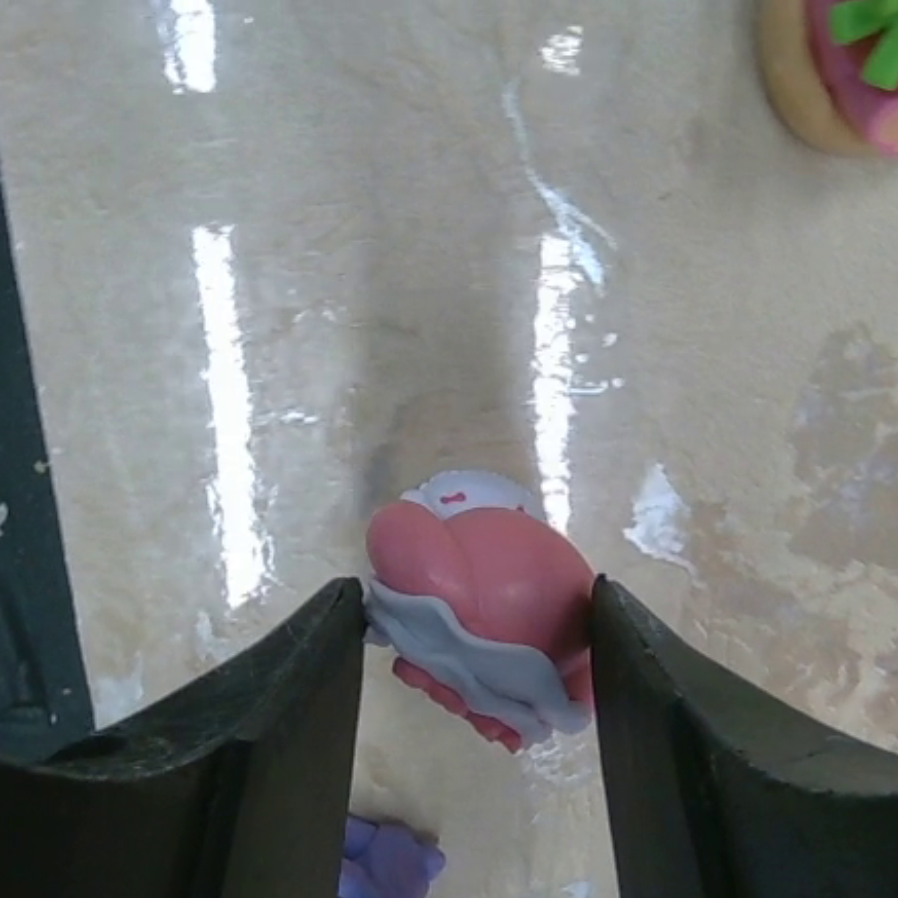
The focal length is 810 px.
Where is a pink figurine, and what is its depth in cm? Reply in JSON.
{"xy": [479, 590], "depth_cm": 13.8}
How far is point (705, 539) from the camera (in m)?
0.20
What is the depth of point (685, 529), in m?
0.20
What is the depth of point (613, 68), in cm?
16.7
